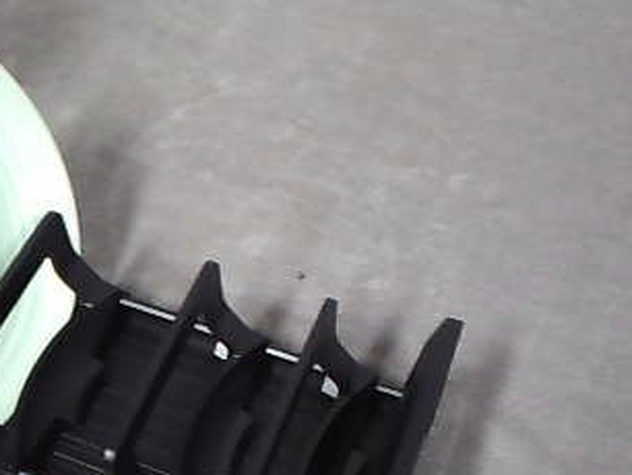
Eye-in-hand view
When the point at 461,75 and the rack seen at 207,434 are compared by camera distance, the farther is the point at 461,75.
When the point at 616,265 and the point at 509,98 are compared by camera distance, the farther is the point at 509,98.
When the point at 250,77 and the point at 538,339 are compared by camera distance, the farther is the point at 250,77.
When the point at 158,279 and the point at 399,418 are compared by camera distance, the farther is the point at 158,279.
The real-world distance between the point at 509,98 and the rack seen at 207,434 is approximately 29.2 cm.
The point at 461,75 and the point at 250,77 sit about 12.8 cm from each other.
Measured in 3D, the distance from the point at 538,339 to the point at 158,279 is 19.5 cm.
